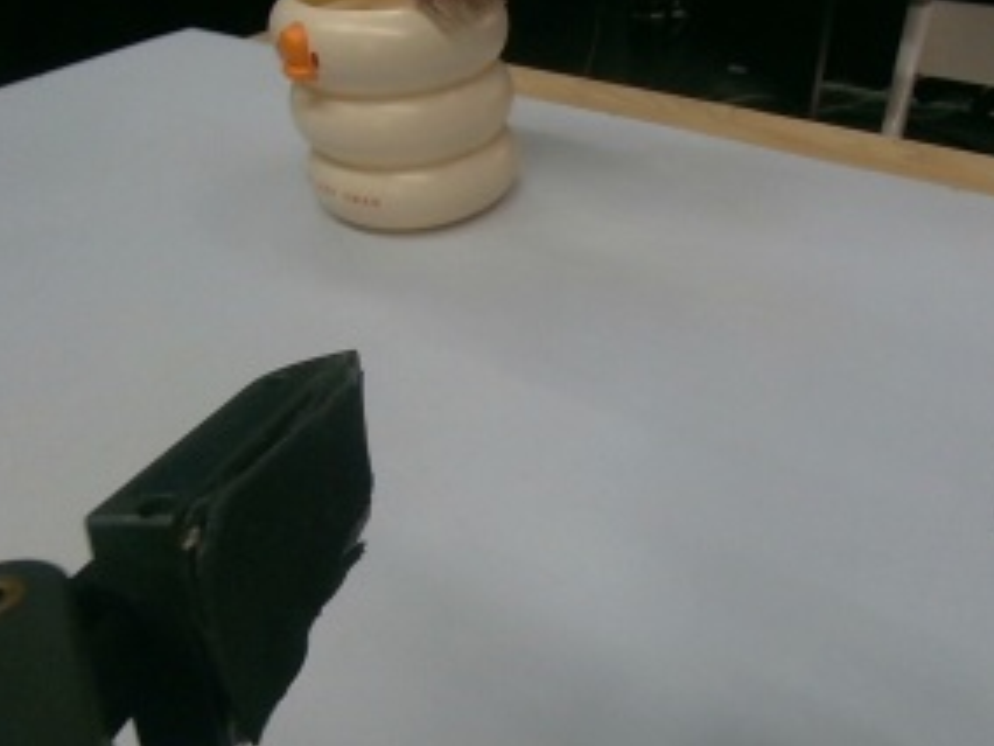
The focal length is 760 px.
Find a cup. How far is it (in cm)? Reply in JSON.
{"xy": [393, 99], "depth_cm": 31.7}
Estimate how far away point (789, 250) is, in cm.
33.8
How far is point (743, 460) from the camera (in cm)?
24.1
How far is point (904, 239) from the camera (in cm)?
34.3
